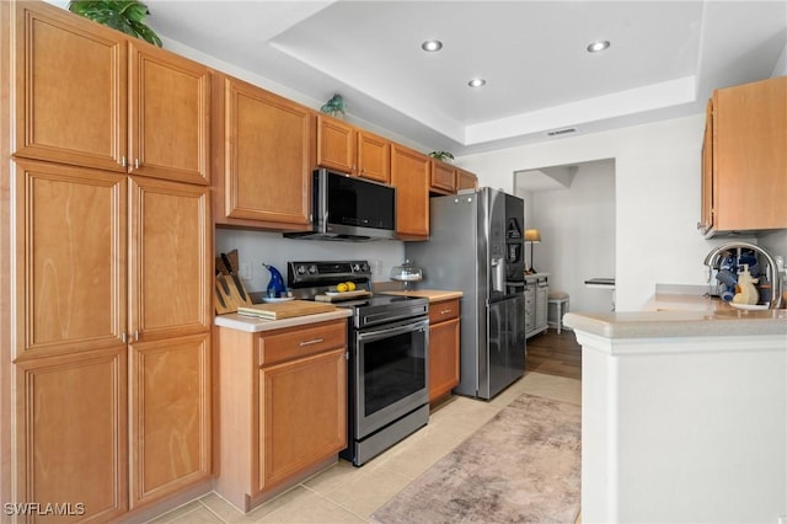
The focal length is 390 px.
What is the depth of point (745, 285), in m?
2.245
